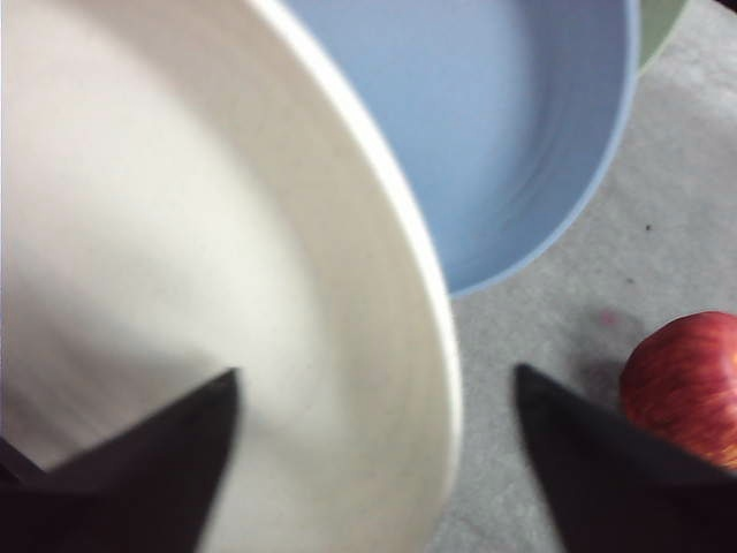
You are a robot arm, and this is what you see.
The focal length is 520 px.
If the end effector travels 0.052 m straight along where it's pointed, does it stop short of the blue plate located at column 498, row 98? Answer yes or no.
yes

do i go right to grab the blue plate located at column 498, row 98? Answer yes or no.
yes

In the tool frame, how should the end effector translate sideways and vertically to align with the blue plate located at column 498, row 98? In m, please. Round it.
right by 0.05, up by 0.07

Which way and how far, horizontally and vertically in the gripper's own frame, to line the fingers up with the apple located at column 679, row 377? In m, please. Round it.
right by 0.13, down by 0.05

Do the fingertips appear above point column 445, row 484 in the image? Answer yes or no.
yes

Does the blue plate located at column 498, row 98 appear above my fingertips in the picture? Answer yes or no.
yes

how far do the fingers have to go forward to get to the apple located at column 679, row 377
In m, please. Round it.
0.09

